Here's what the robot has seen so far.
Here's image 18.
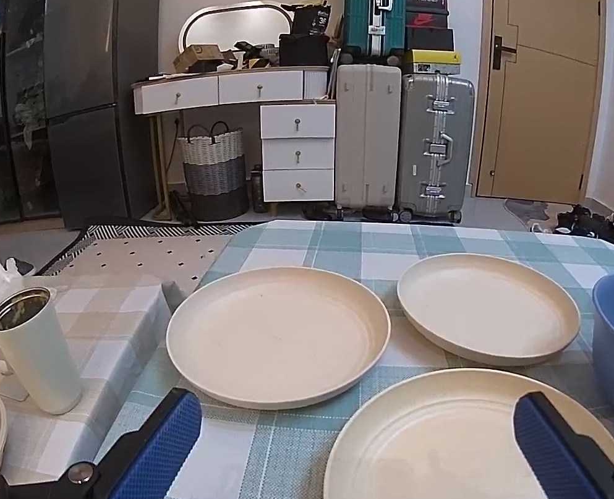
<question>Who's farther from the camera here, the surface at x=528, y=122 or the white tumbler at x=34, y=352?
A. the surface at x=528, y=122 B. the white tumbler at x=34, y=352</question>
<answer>A</answer>
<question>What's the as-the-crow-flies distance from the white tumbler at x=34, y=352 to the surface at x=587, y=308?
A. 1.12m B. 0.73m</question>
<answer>B</answer>
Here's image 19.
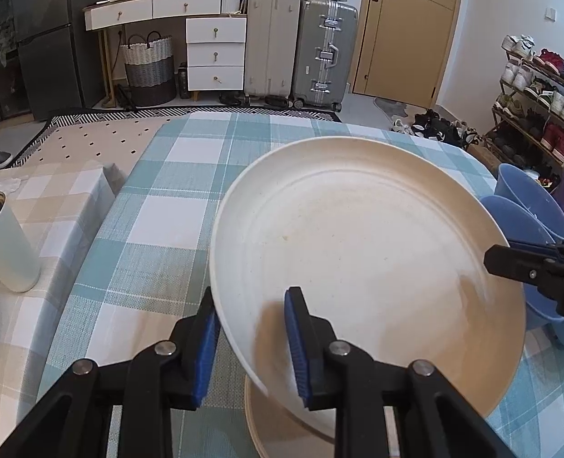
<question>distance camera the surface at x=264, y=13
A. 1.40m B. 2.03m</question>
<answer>A</answer>
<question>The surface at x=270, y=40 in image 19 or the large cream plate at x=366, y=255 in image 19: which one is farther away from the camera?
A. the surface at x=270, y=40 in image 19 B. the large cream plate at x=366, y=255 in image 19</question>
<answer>A</answer>
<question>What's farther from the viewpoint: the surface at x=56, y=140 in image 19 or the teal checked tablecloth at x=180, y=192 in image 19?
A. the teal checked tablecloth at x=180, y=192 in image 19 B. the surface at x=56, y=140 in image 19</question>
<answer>B</answer>
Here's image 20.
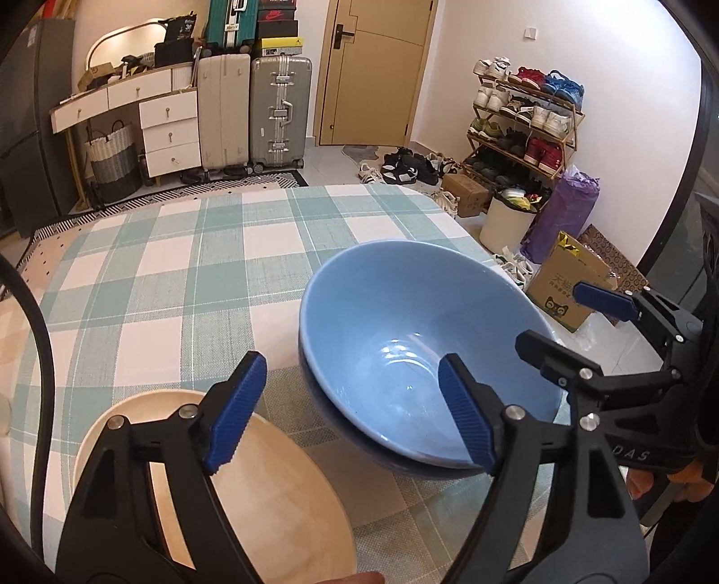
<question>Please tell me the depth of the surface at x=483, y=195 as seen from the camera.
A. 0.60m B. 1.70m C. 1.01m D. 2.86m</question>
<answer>B</answer>
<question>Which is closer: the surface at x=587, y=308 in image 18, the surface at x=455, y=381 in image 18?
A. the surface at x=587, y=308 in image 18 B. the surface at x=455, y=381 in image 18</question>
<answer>B</answer>
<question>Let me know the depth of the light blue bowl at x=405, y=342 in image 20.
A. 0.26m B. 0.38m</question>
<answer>A</answer>
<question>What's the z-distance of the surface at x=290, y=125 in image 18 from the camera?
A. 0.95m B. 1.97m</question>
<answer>B</answer>
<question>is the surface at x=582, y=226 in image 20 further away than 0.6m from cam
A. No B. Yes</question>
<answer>B</answer>
